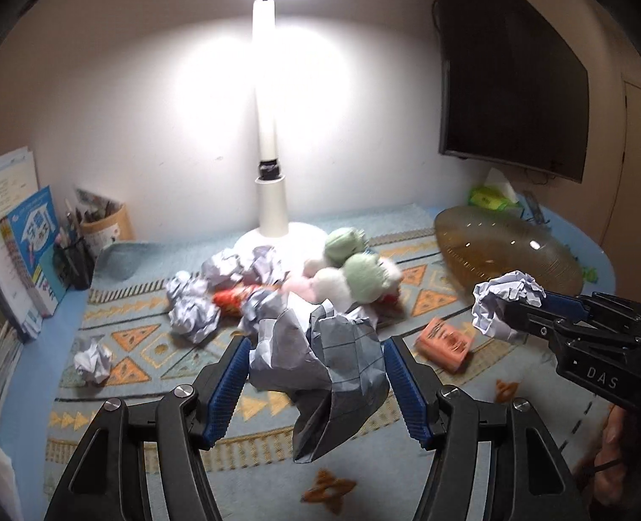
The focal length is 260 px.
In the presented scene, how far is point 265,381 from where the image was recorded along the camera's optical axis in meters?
0.101

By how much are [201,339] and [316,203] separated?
340 millimetres

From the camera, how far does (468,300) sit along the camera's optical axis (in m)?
0.318

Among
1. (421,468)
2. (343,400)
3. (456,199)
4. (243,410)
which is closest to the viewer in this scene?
(343,400)

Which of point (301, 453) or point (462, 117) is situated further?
point (462, 117)

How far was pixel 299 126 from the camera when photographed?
418 mm

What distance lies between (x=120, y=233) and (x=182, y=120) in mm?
215

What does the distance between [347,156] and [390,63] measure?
0.220 metres

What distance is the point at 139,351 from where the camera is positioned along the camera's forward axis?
243mm

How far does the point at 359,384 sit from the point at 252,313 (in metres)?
0.179

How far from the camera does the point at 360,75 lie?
1.280 feet

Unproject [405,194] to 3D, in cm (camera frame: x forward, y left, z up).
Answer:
(55.7, -19.4, 15.2)

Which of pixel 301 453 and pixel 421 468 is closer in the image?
pixel 301 453

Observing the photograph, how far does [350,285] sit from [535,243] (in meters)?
0.376

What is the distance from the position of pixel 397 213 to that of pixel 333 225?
6.04 inches

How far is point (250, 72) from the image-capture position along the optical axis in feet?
1.110

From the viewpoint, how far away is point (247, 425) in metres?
0.186

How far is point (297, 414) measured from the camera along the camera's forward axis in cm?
19.8

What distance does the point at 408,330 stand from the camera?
11.03 inches

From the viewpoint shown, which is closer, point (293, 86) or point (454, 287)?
point (454, 287)

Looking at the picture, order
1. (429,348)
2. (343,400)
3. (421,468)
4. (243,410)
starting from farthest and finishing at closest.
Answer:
1. (429,348)
2. (243,410)
3. (421,468)
4. (343,400)

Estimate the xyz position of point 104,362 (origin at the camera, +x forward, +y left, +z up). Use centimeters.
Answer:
(19.8, 24.1, -11.1)

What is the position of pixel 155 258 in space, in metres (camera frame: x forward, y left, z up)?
(0.401, 0.296, 0.007)
